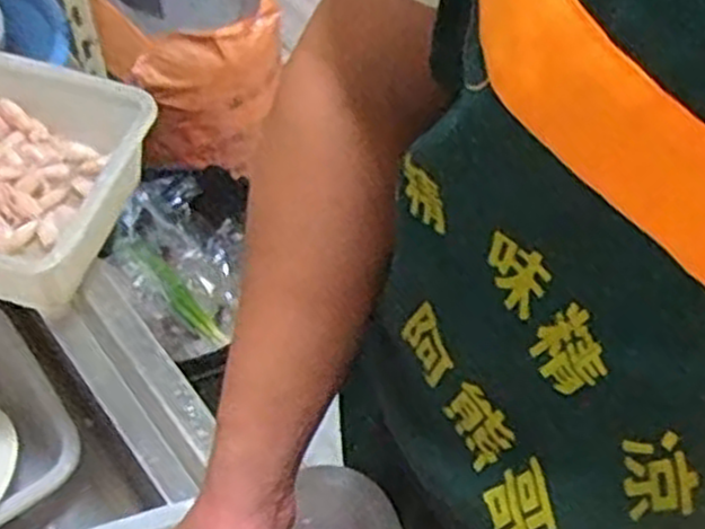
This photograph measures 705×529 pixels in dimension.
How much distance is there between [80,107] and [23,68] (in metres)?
0.058

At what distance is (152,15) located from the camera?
1.319 m

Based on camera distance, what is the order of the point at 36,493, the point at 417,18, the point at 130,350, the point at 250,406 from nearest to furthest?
1. the point at 417,18
2. the point at 250,406
3. the point at 130,350
4. the point at 36,493

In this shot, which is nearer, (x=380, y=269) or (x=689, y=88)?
(x=689, y=88)

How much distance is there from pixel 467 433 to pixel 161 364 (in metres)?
0.402

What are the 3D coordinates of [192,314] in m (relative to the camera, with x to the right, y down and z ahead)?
(-0.234, 0.074, 1.277)

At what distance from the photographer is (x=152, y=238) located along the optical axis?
1.277 meters

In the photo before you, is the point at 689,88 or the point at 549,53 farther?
the point at 549,53

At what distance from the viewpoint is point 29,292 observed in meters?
0.695

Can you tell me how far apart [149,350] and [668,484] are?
0.523 metres

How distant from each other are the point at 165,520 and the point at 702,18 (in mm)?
466

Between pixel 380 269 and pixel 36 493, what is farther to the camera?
pixel 36 493

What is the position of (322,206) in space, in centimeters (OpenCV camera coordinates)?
(-1.5, -2.8, 44.6)

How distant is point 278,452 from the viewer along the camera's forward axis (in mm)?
488

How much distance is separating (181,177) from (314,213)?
0.907 m

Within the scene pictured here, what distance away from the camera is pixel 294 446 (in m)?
0.494

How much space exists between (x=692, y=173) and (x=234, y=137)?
1.276 metres

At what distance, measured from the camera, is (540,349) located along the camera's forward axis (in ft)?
1.034

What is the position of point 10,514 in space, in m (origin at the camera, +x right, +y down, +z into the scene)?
(-0.323, 0.237, 0.811)

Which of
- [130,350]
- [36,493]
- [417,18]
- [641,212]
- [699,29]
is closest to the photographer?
[699,29]

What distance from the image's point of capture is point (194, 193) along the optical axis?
131.7 centimetres

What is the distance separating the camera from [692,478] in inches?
11.02

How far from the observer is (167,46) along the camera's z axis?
129.9cm
